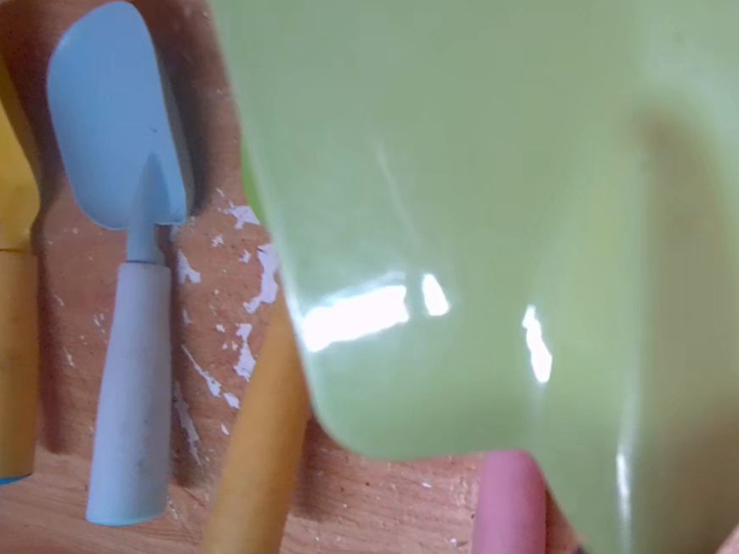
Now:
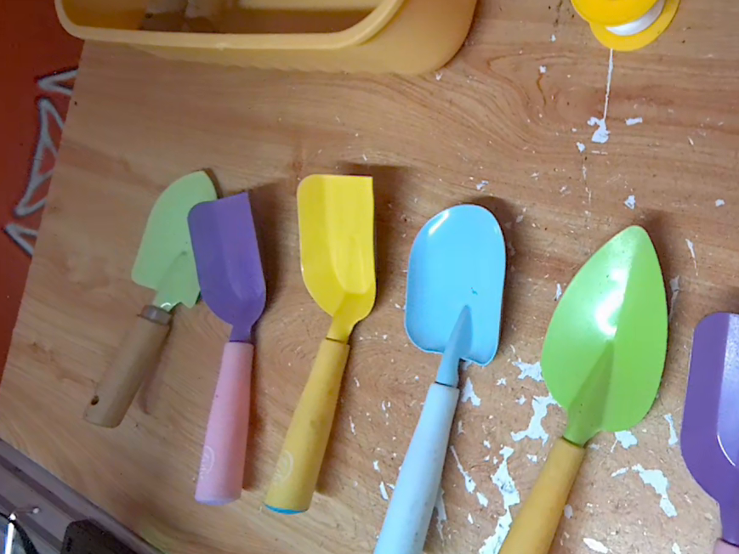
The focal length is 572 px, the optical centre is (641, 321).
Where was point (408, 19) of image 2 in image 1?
out of view
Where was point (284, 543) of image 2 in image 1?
[36, 527]
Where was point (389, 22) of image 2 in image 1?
out of view
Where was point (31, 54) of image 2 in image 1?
out of view
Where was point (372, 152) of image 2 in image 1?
out of view
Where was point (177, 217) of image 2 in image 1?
out of view
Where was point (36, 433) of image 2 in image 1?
out of view
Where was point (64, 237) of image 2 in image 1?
out of view
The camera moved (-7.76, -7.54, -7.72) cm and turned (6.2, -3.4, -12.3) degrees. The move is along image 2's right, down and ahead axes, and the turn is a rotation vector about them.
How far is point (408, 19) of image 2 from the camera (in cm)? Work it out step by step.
Match in image 1: out of view, so can't triangulate
Depth ≈ 31.6 cm
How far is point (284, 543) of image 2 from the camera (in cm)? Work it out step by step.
Match in image 1: (36, 527)
Lens distortion: small, but non-square pixels can throw off triangulation
Depth ≈ 39.2 cm
